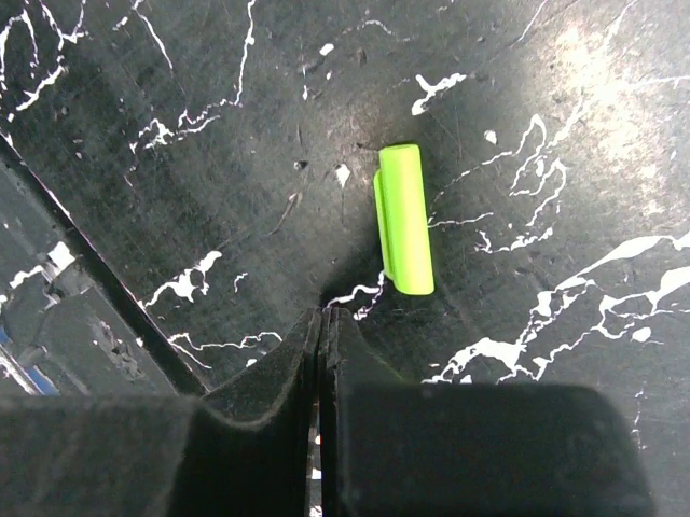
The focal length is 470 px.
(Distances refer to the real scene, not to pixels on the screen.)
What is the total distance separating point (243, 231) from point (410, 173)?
2.37 inches

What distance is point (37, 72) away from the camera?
153 millimetres

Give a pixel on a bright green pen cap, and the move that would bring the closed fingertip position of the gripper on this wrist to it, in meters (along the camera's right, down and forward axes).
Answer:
[404,219], offset (0.024, -0.030, -0.020)

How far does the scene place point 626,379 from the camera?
0.14 m

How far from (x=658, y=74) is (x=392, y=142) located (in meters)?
0.07

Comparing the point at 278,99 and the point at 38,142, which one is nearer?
the point at 278,99

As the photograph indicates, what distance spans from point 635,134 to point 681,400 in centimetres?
8.1

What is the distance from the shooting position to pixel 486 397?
0.03 m

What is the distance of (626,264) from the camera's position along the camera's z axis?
4.99 inches

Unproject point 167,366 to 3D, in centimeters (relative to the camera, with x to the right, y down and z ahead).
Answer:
(-7.1, 4.4, 18.7)

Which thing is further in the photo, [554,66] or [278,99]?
[278,99]

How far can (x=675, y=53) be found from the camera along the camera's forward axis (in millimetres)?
108

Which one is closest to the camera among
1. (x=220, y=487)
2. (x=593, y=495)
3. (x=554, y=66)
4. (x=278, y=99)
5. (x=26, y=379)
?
(x=593, y=495)

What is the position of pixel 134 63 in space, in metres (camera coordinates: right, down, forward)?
(-0.065, -0.060, 0.143)

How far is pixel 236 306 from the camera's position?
0.544 ft

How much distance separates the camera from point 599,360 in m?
0.14

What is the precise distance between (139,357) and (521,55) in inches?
6.82

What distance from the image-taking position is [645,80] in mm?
111
